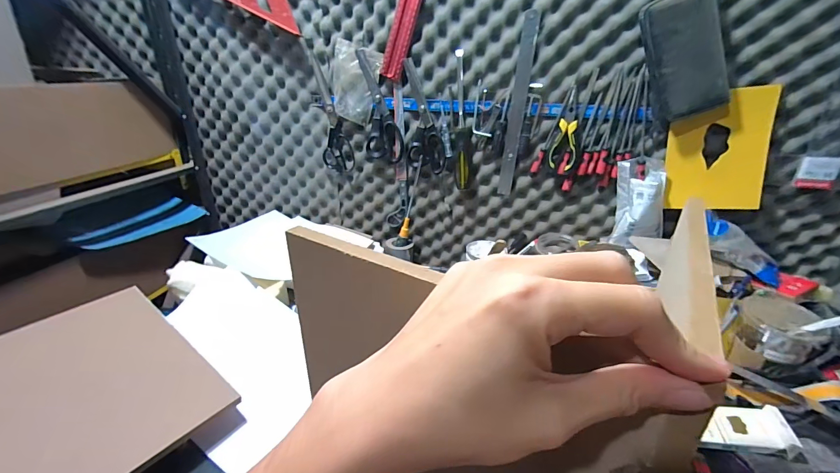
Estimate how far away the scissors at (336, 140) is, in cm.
78.2
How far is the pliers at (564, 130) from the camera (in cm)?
66.8
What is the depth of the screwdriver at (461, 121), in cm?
71.5
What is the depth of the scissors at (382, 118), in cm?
74.6
